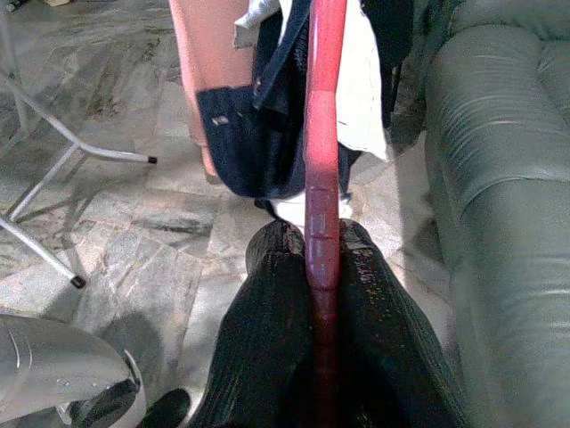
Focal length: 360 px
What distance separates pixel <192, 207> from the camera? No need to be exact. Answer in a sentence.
In this image, the depth of pixel <192, 207> is roughly 111 cm.
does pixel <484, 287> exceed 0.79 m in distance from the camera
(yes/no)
No.
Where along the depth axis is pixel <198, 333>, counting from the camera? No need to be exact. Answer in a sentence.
Relative to the camera, pixel <198, 333> sits at a depth of 86 cm.
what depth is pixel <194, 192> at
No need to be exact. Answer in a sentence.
The depth of pixel <194, 192> is 115 cm.
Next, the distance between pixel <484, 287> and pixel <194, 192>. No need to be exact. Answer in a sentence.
The straight-line distance between pixel <484, 287> and pixel <194, 192> is 86 cm.
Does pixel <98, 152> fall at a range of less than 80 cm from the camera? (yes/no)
No.
